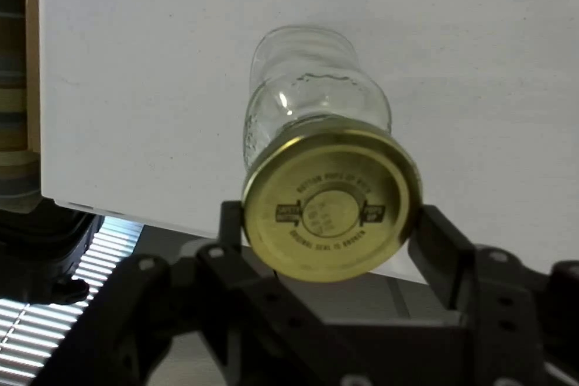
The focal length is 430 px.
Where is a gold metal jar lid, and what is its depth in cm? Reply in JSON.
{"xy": [332, 193], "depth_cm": 15.8}
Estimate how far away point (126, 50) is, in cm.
35.4
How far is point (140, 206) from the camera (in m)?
0.432
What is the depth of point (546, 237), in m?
0.433
